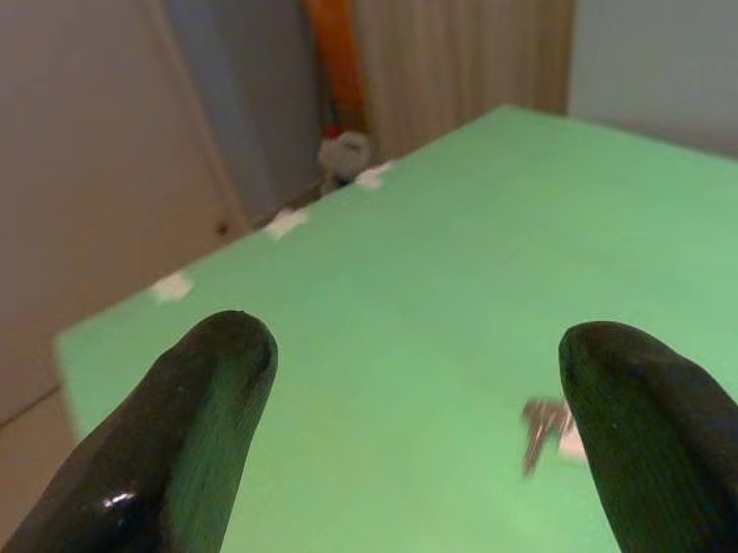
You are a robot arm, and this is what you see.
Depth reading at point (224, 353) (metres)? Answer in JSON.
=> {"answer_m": 0.080}
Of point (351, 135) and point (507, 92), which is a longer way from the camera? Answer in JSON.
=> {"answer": "point (351, 135)"}
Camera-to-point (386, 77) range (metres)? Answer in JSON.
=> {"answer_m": 0.967}
